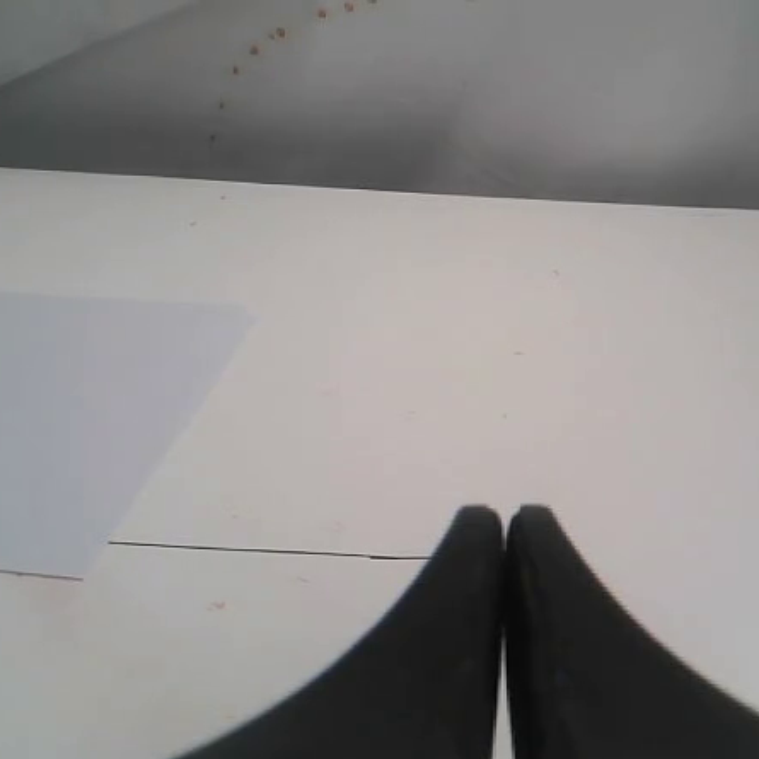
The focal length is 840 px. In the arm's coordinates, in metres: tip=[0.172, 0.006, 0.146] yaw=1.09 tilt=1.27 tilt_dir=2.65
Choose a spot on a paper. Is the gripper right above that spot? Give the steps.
Paper: at (70, 391)
Going straight down, the gripper lands: below the picture
Offset right in the picture ≈ -0.207 m
Offset up in the picture ≈ 0.269 m
Picture right, in the arm's axes = (cos(yaw), sin(yaw)) = (cos(1.09), sin(1.09)) = (0.462, 0.887)
Picture up, in the arm's axes = (-sin(yaw), cos(yaw)) = (-0.887, 0.462)
Move = offset right * picture right + offset up * picture up = -0.207 * (0.462, 0.887) + 0.269 * (-0.887, 0.462) = (-0.334, -0.059) m
New position = tip + move = (0.172, 0.006) + (-0.334, -0.059) = (-0.162, -0.053) m
Length of the move = sqrt((-0.334)^2 + (-0.059)^2) = 0.339 m
Lined up (within 0.02 m)? 0.339 >= 0.02, so no
